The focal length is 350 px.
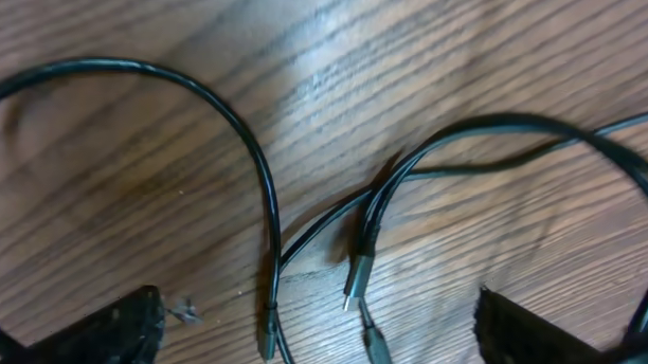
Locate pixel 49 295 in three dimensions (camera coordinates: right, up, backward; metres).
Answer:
(-0.126, -0.052, -0.156)

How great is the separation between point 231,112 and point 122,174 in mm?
54

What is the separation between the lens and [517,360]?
0.260 feet

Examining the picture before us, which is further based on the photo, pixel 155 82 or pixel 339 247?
pixel 339 247

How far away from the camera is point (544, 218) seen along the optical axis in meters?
0.19

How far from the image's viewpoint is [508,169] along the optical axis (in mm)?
178

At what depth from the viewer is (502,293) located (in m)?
0.20

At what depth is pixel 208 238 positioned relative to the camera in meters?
0.16

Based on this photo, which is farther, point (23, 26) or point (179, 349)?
point (179, 349)

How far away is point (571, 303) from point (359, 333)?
0.14 meters

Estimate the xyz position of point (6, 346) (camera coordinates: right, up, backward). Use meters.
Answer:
(-0.146, -0.076, -0.157)

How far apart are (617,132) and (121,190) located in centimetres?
25.0

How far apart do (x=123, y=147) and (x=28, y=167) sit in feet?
0.12

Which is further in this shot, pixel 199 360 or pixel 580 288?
pixel 580 288

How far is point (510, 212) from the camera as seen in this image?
187mm

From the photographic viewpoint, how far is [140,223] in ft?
0.50

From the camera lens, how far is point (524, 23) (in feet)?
0.51
